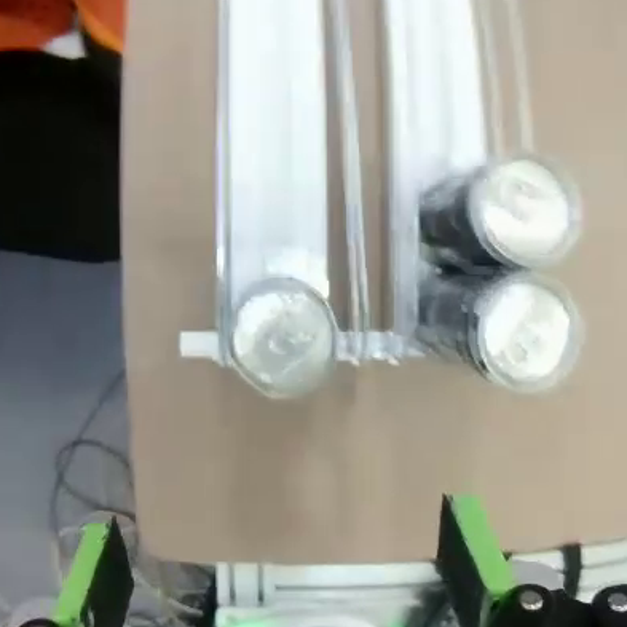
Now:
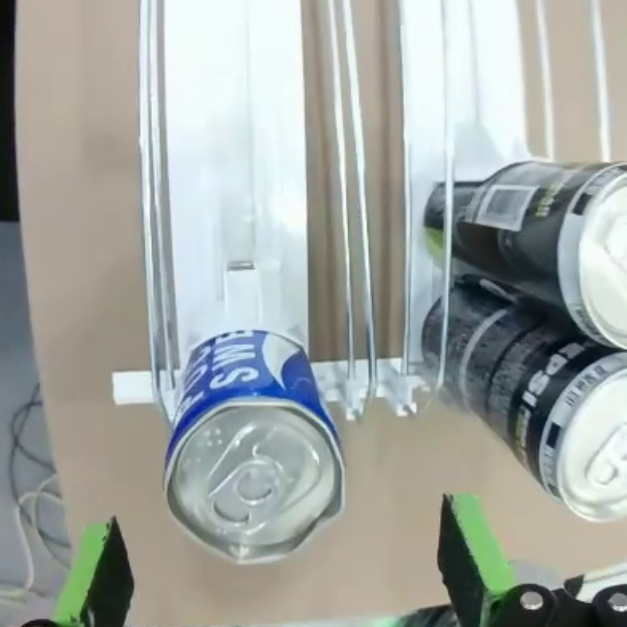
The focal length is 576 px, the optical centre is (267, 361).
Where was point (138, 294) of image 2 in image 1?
[200, 274]
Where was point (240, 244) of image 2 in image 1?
[278, 238]
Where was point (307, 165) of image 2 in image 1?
[326, 185]
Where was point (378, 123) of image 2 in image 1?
[378, 157]
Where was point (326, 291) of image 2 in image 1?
[339, 276]
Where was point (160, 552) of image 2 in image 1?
[201, 488]
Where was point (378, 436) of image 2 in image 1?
[379, 395]
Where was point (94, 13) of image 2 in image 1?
[179, 73]
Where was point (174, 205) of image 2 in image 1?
[231, 210]
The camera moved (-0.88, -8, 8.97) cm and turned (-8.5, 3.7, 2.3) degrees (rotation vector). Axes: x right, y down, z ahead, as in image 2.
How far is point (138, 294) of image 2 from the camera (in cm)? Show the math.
Same point in image 1: (200, 274)
Lens distortion: small
With the camera's turn undone = (200, 274) rotated by (8.5, -3.7, -2.3) degrees = (154, 186)
Disparity in y = 186 - 294 = -108 px
Pixels from centre = 186 - 361 = -175 px
Depth = (focal length * move down - pixels from centre * move ahead) / disparity = (576 * (-8) - (-175) * 8.97) / (-108) = (-4608 - (-1569.75)) / (-108) = -3038.25 / (-108) = 28.1 cm
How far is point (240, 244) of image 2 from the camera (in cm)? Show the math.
Same point in image 1: (278, 238)
Lens distortion: small
With the camera's turn undone = (278, 238) rotated by (8.5, -3.7, -2.3) degrees = (233, 145)
Disparity in y = 145 - 244 = -99 px
Pixels from centre = 145 - 361 = -216 px
Depth = (focal length * move down - pixels from centre * move ahead) / disparity = (576 * (-8) - (-216) * 8.97) / (-99) = (-4608 - (-1937.52)) / (-99) = -2670.48 / (-99) = 27.0 cm
